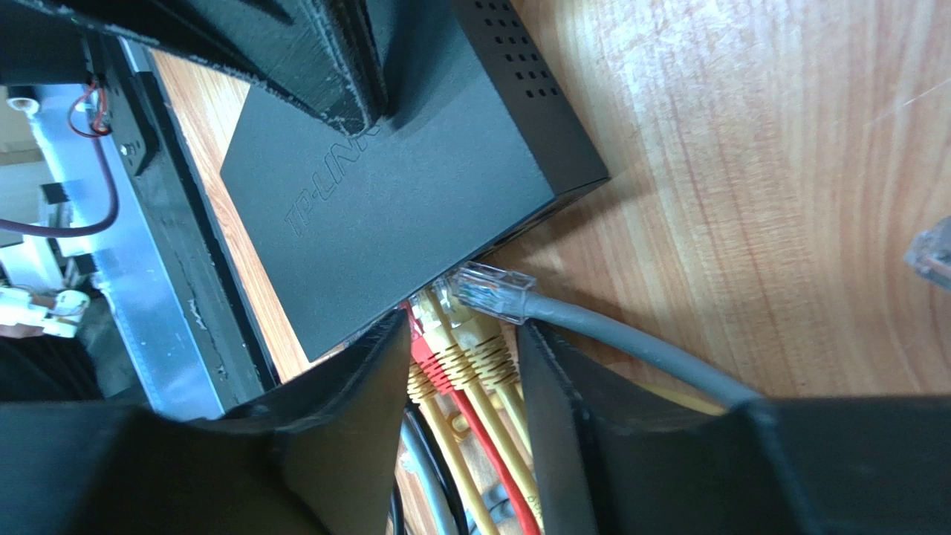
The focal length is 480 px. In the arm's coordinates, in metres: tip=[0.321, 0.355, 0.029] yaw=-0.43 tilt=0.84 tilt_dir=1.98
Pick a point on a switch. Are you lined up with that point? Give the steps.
Switch: pixel (381, 212)
Going straight down, the gripper lands at: (467, 321)
Error right in the picture ~ -0.021 m
Error up in the picture ~ 0.034 m
Picture right, in the arm's axes = (cos(yaw), sin(yaw)) = (cos(-0.43), sin(-0.43)) = (0.909, -0.417)
Picture up, in the arm's axes = (-sin(yaw), cos(yaw)) = (0.417, 0.909)
Move = error right * picture right + error up * picture up = -0.021 * (0.909, -0.417) + 0.034 * (0.417, 0.909) = (-0.005, 0.040) m
Target = tip + move = (0.321, 0.355) + (-0.005, 0.040) = (0.316, 0.395) m
Distance to move = sqrt((-0.005)**2 + 0.040**2) = 0.040 m
Lined up (within 0.02 m)? 0.040 >= 0.02, so no
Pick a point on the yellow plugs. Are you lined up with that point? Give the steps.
Yellow plugs: pixel (478, 340)
Going straight down, the gripper lands at: (467, 321)
Error right in the picture ~ 0.005 m
Error up in the picture ~ -0.006 m
Picture right, in the arm's axes = (cos(yaw), sin(yaw)) = (cos(-0.43), sin(-0.43)) = (0.909, -0.417)
Picture up, in the arm's axes = (-sin(yaw), cos(yaw)) = (0.417, 0.909)
Move = error right * picture right + error up * picture up = 0.005 * (0.909, -0.417) + (-0.006) * (0.417, 0.909) = (0.002, -0.008) m
Target = tip + move = (0.321, 0.355) + (0.002, -0.008) = (0.323, 0.347) m
Distance to move = sqrt(0.002**2 + (-0.008)**2) = 0.008 m
Lined up (within 0.02 m)? 0.008 < 0.02, so yes
